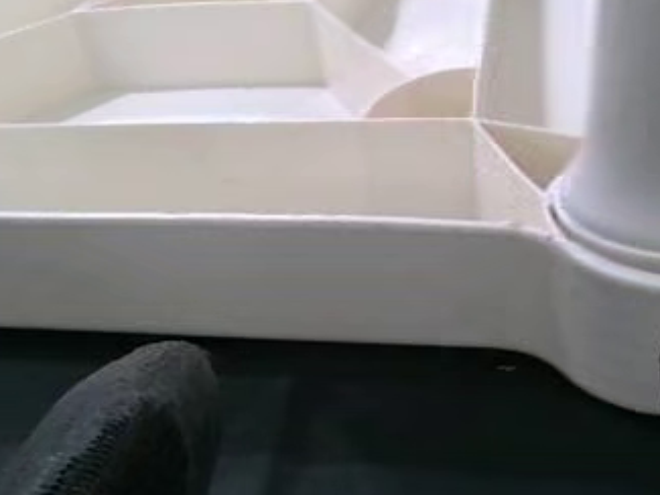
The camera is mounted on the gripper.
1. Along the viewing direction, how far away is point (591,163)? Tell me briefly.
Around 0.167 m.
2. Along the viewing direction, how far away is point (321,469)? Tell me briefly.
Around 0.173 m.
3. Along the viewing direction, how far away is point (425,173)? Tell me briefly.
Around 0.217 m.
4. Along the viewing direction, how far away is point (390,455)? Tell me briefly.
Around 0.173 m.
